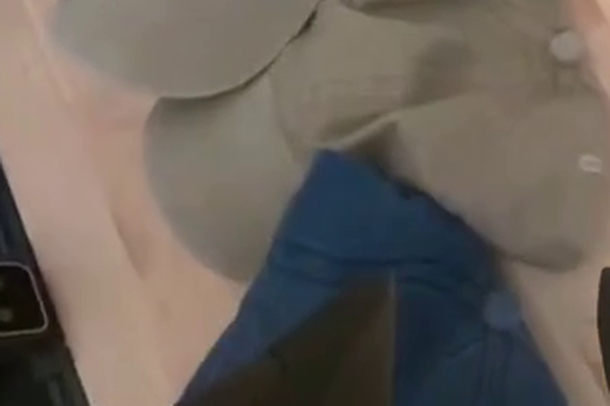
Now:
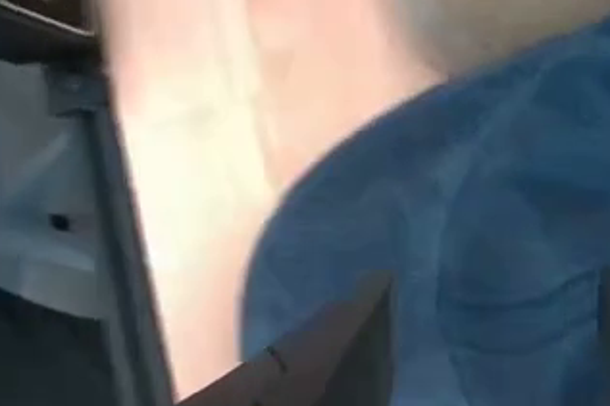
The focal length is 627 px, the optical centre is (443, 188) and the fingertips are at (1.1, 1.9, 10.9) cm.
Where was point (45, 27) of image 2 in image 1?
[11, 339]
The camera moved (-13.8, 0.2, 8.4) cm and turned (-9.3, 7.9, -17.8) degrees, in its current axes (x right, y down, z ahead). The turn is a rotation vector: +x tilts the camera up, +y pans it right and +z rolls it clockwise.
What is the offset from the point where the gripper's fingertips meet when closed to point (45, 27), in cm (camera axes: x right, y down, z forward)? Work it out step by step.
Same point in image 1: (11, 339)
Lens distortion: small
Corrected for the turn = (11, 339) rotated by (9.3, -7.9, 17.8) degrees = (-138, 80)
Parallax in x = -138 - 45 = -183 px
Pixels from centre = -138 - 443 = -581 px
Depth = (focal length · move right - pixels from centre · move ahead) / parallax = (627 · (-13.8) - (-581) · 8.4) / (-183) = (-8652.6 - (-4880.4)) / (-183) = -3772.2 / (-183) = 20.6 cm
Right of the camera ≈ -13.2 cm
Down from the camera ≈ -5.4 cm
From the fingertips = (right, down, depth) - fingertips = (-13.2, -5.4, 20.6) - (1.1, 1.9, 10.9) = (-14.3, -7.3, 9.7) cm
Would closing now pinch that exact spot? no
